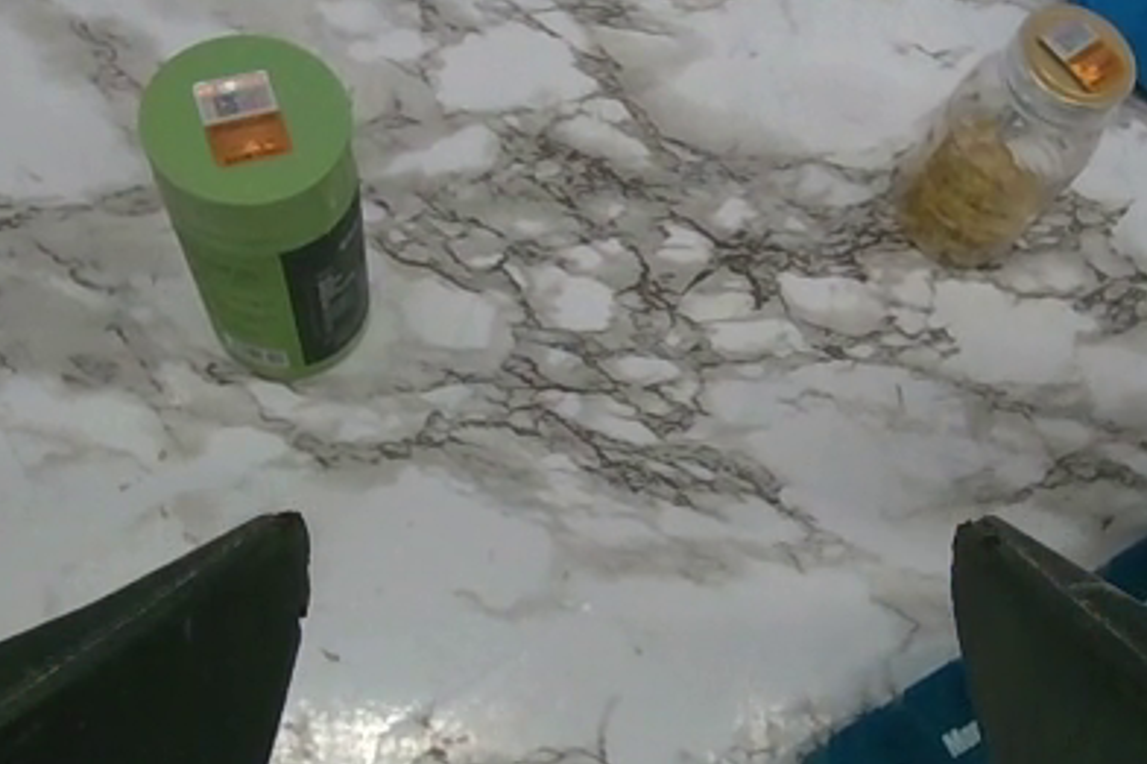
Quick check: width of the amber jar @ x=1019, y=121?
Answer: approx. 1.9 inches
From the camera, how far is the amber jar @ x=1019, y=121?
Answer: approx. 14.2 inches
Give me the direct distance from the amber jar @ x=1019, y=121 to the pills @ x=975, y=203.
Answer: approx. 1.5 inches
